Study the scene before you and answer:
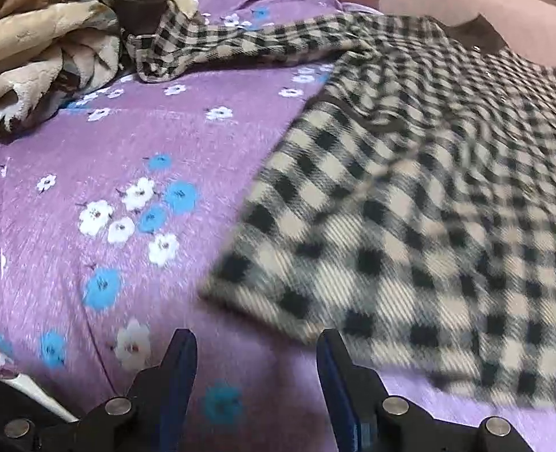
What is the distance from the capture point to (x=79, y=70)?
32.1cm

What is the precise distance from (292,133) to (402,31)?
0.41 metres

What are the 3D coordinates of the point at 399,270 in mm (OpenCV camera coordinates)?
(54, 19, 149)

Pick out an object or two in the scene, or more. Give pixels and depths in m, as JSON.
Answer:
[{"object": "pink headboard", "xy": [489, 13], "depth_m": 0.510}, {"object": "black-and-cream checked coat", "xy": [460, 208], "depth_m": 0.189}, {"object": "purple flowered bedspread", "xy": [99, 162], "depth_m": 0.252}]

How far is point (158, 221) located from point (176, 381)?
13.8 centimetres

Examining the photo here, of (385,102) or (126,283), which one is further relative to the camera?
(385,102)

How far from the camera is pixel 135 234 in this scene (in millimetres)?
203

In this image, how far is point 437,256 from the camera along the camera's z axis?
0.16 meters

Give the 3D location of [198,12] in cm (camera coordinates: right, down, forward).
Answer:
(-12.3, -35.0, 48.7)

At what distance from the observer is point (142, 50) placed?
327mm

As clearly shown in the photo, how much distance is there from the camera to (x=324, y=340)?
4.25 inches

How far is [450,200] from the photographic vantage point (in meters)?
0.19

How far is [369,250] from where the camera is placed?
0.500 feet

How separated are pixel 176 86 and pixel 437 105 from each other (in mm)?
266

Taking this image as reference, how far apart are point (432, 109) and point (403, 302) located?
0.757 ft

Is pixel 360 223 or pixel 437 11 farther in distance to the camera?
pixel 437 11

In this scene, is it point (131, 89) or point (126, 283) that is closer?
point (126, 283)

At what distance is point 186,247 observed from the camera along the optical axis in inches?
7.71
